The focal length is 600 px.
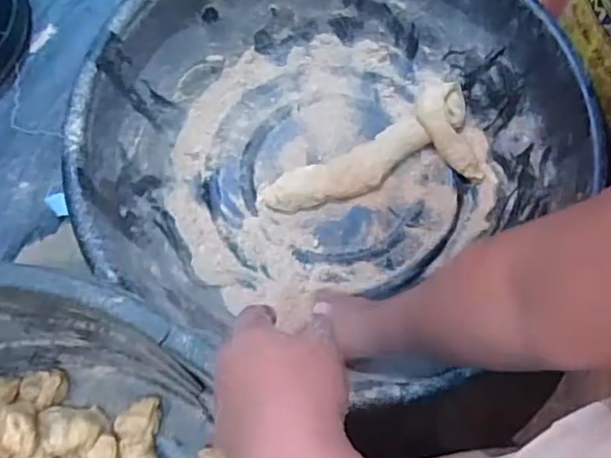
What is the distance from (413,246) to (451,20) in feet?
0.97

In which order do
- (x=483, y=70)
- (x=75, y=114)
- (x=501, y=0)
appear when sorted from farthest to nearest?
1. (x=483, y=70)
2. (x=501, y=0)
3. (x=75, y=114)

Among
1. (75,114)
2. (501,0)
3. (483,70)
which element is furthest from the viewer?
(483,70)

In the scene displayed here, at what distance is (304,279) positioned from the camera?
2.391 feet

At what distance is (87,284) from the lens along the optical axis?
52.7 cm

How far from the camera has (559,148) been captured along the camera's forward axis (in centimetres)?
65.8

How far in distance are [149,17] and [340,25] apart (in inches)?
10.30

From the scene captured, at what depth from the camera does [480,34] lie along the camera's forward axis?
0.73m

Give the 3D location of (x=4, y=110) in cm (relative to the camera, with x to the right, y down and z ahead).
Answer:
(-39.3, -15.7, 79.9)

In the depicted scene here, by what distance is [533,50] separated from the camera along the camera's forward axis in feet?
2.20

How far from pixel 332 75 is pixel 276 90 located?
0.08 m

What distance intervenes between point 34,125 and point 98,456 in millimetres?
421

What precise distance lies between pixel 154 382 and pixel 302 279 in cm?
20.3

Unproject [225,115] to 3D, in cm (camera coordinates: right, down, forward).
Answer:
(-10.6, -15.3, 79.8)

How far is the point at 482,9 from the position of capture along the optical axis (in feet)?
2.31

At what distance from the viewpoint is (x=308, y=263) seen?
0.73 m

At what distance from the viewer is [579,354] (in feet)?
1.15

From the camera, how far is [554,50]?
647 mm

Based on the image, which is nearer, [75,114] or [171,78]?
[75,114]

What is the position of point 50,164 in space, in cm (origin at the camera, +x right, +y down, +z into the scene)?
(-32.7, -8.5, 78.6)

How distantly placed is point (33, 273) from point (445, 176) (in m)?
0.48

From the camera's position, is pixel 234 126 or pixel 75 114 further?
pixel 234 126

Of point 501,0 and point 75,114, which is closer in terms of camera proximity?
point 75,114
